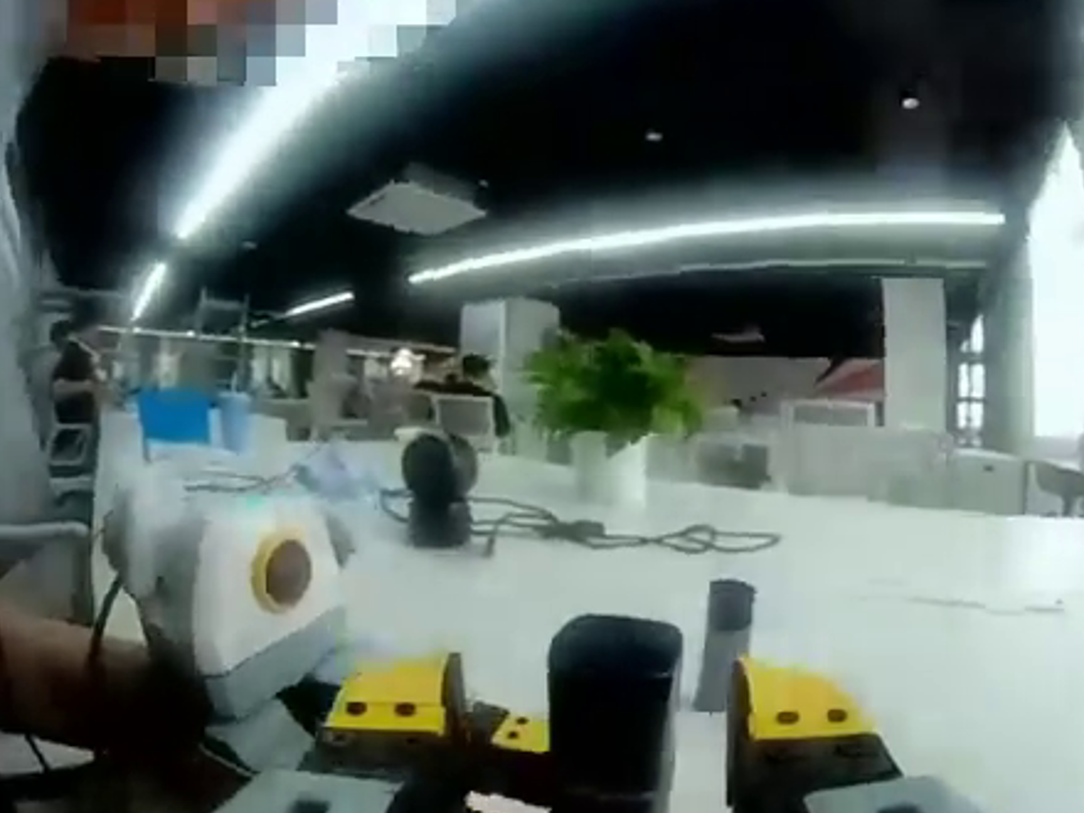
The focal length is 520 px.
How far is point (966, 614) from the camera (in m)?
0.394
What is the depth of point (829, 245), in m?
4.111
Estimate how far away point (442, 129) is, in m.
2.831
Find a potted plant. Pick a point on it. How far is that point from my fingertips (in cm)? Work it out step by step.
Where the fingertips would meet: pixel (658, 627), depth ≈ 12.8 cm
Potted plant: pixel (617, 390), depth ≈ 89.8 cm
Forward = object depth − fingertip depth = 89.8 − 12.8 = 77.0 cm
Right of the fingertips ≈ -0.7 cm
Down from the fingertips ≈ -9.7 cm
Distance = √(forward² + right² + down²) = √(77.0² + (-0.7)² + (-9.7)²) = 77.6 cm
